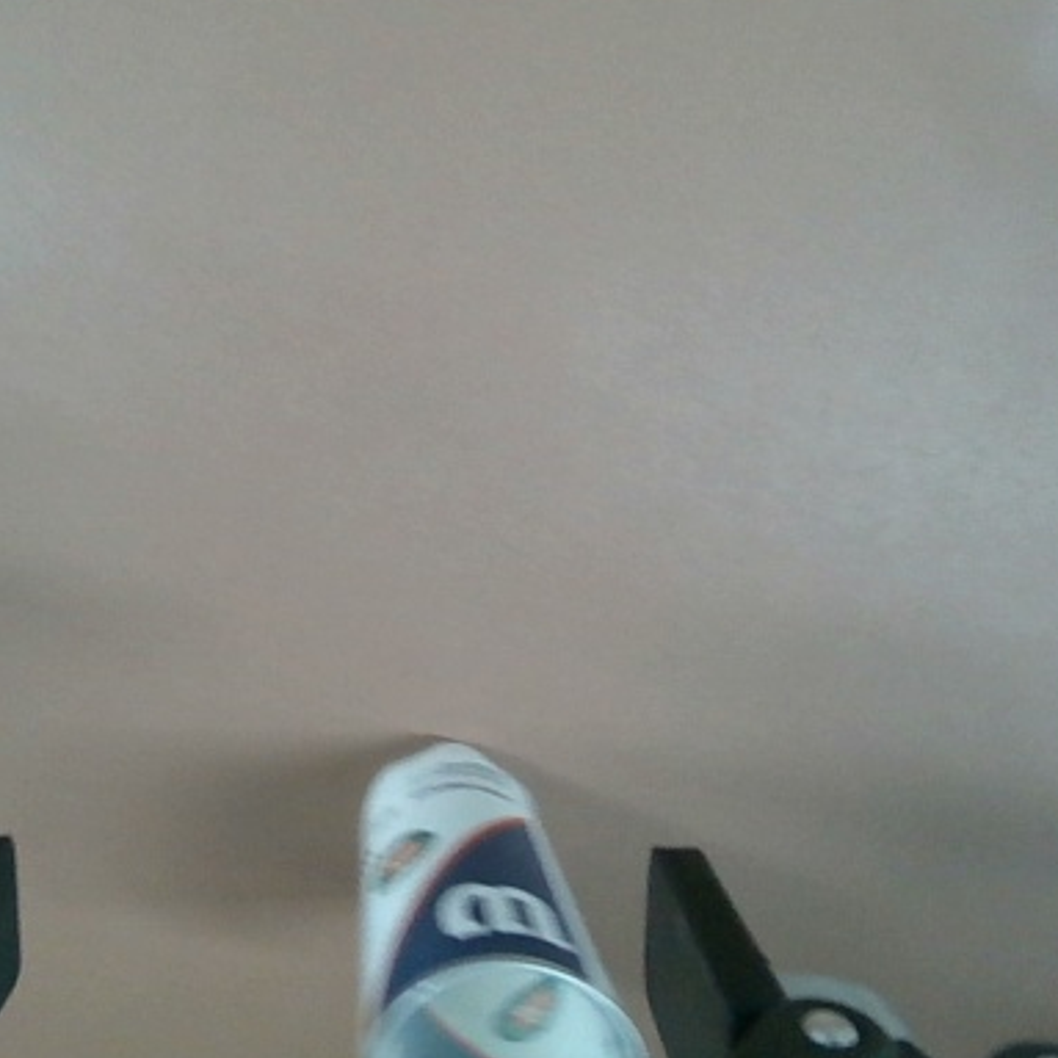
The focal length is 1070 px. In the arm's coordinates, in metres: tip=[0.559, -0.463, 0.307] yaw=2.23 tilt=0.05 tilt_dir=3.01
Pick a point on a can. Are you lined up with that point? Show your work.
Can: pixel (476, 943)
Where the gripper would land: (352, 606)
Gap right in the picture ≈ 0.033 m
Gap up in the picture ≈ -0.065 m
Picture right, in the arm's axes = (cos(yaw), sin(yaw)) = (cos(2.23), sin(2.23)) = (-0.612, 0.790)
Picture up, in the arm's axes = (-sin(yaw), cos(yaw)) = (-0.790, -0.612)
Move = gap right × picture right + gap up × picture up = 0.033 × (-0.612, 0.790) + (-0.065) × (-0.790, -0.612) = (0.031, 0.066) m
Target = tip + move = (0.559, -0.463) + (0.031, 0.066) = (0.590, -0.397) m
Distance to move = √(0.031² + 0.066²) = 0.073 m
Lined up (within 0.02 m)? 0.073 ≥ 0.02, so no
